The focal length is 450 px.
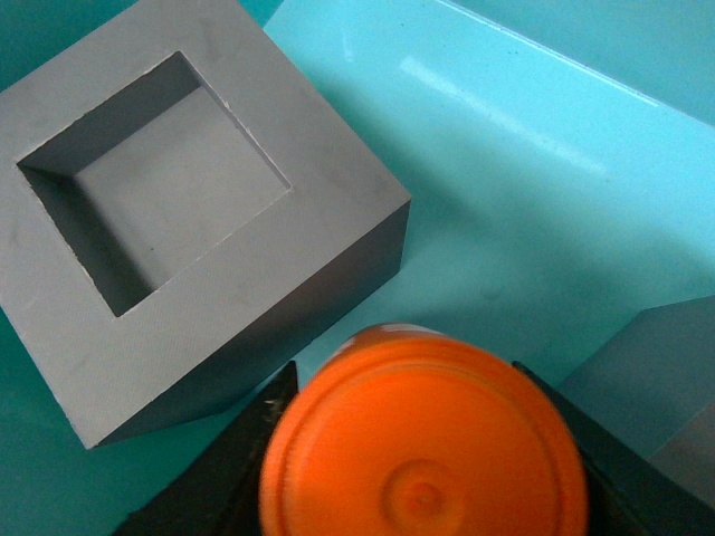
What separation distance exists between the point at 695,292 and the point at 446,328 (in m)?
0.097

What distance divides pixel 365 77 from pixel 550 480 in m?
0.181

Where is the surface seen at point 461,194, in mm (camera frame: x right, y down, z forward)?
(43, -32, 184)

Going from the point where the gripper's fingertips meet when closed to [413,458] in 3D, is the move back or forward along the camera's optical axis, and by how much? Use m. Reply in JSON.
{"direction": "back", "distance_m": 0.036}

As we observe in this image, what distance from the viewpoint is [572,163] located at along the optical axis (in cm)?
18.4

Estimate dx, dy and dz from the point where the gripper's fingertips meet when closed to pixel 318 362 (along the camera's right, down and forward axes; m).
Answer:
(-0.023, 0.012, 0.072)

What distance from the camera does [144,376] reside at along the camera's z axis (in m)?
0.095

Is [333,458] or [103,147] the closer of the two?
[333,458]

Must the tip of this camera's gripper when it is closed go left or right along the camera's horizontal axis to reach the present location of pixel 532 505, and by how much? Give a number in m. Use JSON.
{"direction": "right", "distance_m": 0.017}

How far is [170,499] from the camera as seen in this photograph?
6.0 cm

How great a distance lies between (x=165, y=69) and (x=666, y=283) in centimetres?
18.8

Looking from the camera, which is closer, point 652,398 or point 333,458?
point 333,458

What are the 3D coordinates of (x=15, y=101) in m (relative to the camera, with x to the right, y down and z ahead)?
(-0.088, -0.044, 0.113)

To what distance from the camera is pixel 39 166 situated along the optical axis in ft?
0.369

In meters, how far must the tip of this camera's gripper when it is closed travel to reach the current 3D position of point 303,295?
0.028

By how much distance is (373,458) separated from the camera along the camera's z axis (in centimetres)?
6.5

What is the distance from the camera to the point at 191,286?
0.099 m

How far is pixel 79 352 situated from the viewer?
9.7cm

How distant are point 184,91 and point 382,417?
10.5 cm

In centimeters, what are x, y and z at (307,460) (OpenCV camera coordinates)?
(-0.7, 2.8, 6.5)

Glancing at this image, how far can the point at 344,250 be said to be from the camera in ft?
0.327

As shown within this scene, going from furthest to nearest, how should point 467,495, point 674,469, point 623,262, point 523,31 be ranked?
point 523,31 → point 623,262 → point 674,469 → point 467,495

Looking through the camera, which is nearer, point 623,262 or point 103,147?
point 103,147

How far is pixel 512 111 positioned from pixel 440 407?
16.3 cm

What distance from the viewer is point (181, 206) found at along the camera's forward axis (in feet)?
0.383

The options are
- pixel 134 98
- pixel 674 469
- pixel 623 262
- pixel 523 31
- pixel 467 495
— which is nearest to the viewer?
pixel 467 495
